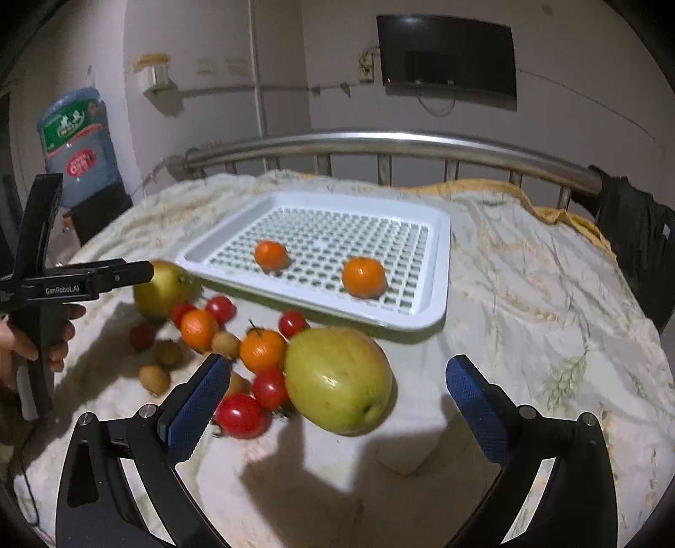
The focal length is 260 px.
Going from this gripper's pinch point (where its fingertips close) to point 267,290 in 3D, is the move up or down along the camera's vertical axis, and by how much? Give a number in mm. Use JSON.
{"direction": "up", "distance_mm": 29}

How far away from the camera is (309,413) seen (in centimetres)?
13.5

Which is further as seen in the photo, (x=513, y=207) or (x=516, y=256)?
(x=513, y=207)

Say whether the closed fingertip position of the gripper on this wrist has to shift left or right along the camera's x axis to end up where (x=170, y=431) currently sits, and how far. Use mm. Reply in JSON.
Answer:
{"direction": "left", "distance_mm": 50}

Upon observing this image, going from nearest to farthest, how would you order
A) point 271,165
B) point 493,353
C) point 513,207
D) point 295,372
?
point 295,372 → point 493,353 → point 513,207 → point 271,165

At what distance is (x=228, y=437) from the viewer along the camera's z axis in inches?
5.90

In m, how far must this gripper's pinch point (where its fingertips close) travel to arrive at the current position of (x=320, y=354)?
0.017

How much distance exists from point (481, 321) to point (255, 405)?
21.2 centimetres

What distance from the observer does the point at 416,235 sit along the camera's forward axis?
34.7cm

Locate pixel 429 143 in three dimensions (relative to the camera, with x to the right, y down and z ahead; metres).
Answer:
(0.184, -0.271, 0.434)

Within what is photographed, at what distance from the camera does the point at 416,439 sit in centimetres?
14.3

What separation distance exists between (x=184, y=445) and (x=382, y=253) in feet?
0.948

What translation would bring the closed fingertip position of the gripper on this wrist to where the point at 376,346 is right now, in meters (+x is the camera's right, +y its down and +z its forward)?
(0.024, 0.002, 0.024)

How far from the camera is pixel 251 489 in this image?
0.120m

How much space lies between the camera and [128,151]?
53.8 centimetres

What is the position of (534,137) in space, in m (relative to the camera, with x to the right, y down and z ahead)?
(1.124, -0.816, 0.966)

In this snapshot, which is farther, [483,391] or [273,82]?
[273,82]

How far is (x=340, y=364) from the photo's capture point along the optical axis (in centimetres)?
13.6

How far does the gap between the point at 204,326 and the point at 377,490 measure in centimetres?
18.7

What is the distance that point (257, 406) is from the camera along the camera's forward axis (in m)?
0.154

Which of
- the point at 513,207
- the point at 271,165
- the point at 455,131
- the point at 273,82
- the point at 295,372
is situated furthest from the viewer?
the point at 455,131

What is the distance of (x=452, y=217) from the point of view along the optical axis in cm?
38.5

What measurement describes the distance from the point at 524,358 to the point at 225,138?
3.732 ft

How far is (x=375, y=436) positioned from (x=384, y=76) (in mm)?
1541

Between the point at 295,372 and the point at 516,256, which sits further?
the point at 516,256

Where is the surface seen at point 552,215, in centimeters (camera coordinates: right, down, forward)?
(43.4, -13.3, 37.0)

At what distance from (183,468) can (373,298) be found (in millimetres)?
223
